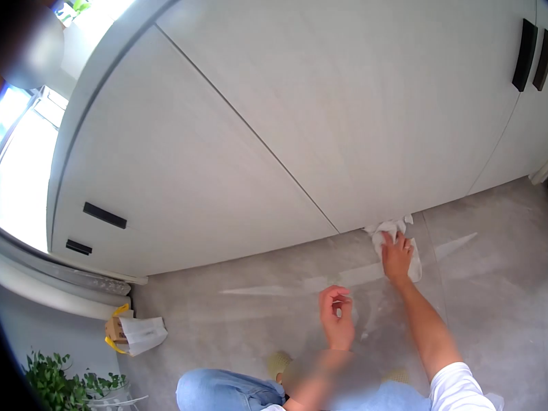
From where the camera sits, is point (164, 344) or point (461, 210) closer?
point (461, 210)

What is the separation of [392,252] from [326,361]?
1.175 ft

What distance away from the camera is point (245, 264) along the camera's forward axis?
0.765 m

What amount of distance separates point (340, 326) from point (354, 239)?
1.150 ft

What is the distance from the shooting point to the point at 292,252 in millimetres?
703

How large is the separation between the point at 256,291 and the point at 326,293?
0.405 meters

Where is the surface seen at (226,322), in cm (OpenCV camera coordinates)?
(-20.8, 46.2, 73.8)

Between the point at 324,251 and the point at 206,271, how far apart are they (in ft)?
1.704

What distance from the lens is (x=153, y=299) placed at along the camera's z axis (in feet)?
3.356

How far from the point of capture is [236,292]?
754mm

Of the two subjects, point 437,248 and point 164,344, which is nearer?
point 437,248

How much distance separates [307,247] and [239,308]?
0.355m

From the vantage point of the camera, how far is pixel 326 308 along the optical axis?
350 mm

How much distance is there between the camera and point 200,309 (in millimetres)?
820

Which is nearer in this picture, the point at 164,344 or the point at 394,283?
the point at 394,283

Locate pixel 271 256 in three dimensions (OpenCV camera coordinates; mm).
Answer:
(-11, 179, 732)

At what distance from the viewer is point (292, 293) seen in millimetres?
649

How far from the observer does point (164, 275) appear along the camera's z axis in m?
1.009

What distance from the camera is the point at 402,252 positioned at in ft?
1.629

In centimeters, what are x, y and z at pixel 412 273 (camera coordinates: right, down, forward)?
(38.1, 19.0, 47.3)

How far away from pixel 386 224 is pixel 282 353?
21.22 inches
